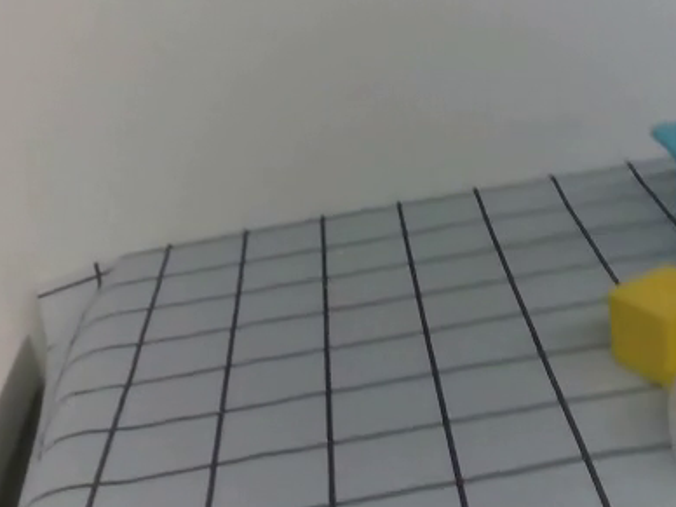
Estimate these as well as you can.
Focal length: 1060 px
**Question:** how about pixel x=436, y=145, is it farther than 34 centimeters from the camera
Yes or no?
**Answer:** Yes.

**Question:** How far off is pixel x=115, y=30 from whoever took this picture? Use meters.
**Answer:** The depth is 0.665 meters.

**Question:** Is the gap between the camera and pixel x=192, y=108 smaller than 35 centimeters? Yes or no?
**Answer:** No.

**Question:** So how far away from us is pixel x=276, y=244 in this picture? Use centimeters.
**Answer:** Estimated at 69.2 centimeters.

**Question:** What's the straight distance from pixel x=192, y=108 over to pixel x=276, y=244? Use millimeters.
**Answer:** 103 millimeters or so.

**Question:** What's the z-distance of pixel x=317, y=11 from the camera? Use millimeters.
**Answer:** I'd say 660 millimeters.

